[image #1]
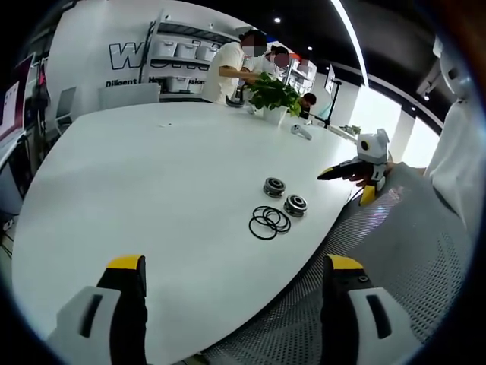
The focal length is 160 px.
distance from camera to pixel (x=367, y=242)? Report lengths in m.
~0.19 metres
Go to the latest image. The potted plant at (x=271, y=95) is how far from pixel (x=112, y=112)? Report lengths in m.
~0.93 metres
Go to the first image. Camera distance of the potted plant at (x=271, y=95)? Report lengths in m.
~0.82 metres
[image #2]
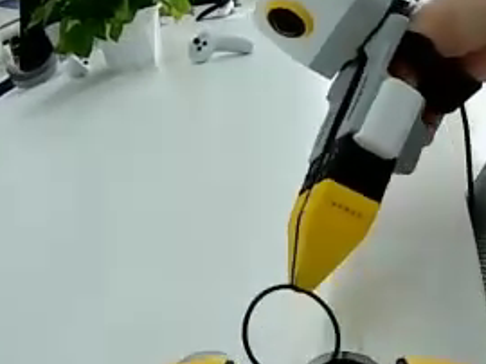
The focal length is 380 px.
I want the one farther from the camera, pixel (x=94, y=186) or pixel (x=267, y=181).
pixel (x=94, y=186)
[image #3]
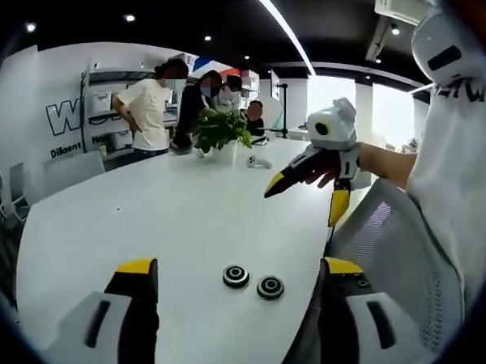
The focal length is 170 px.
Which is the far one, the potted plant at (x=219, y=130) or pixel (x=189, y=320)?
the potted plant at (x=219, y=130)
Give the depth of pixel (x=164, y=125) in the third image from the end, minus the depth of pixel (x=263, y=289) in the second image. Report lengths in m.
0.29 metres
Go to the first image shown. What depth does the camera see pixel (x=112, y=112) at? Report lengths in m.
~0.62 metres
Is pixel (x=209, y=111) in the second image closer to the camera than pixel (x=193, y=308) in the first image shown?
no
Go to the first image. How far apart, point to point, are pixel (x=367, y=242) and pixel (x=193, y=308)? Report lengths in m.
~0.27 metres
